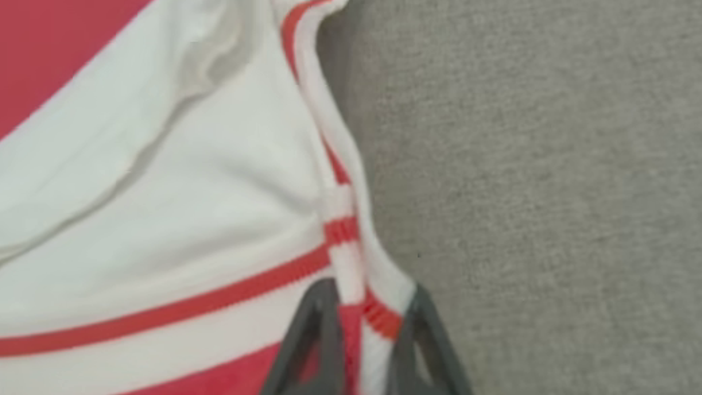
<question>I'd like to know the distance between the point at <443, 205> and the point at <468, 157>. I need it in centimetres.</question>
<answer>Approximately 1.5 cm.</answer>
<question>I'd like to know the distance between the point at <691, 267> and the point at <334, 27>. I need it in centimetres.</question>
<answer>Approximately 12.0 cm.</answer>
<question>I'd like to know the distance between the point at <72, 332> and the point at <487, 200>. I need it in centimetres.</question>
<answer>Approximately 10.1 cm.</answer>
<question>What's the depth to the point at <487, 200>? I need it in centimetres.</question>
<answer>16.0 cm or so.</answer>
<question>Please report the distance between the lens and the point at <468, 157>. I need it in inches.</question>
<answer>6.6 in or so.</answer>
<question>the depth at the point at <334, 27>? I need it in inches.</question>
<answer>About 8.0 in.</answer>
